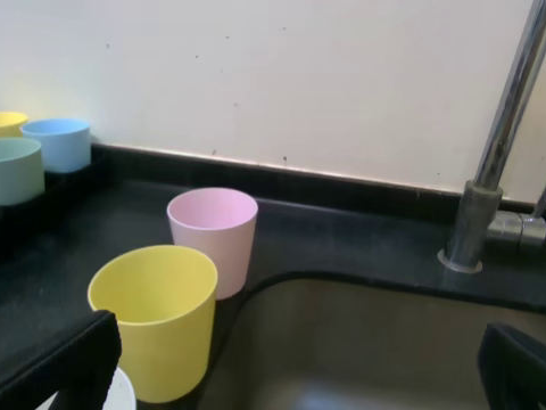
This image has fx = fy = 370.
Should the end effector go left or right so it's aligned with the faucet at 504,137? My answer: right.
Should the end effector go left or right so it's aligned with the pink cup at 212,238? My answer: left.
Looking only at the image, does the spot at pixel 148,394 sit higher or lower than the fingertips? The spot at pixel 148,394 is lower in the image.
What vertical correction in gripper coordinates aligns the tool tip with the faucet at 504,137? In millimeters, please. The gripper should go 32 millimeters down.
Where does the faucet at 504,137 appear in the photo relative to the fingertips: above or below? The faucet at 504,137 appears above the fingertips in the photo.
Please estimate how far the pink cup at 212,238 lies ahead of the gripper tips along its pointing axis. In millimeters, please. I'd say 175 millimeters.
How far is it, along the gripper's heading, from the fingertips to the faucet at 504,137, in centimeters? About 26.8 centimeters along the axis.
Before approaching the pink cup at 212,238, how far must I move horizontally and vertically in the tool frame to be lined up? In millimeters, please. Go 76 millimeters left and 87 millimeters down.
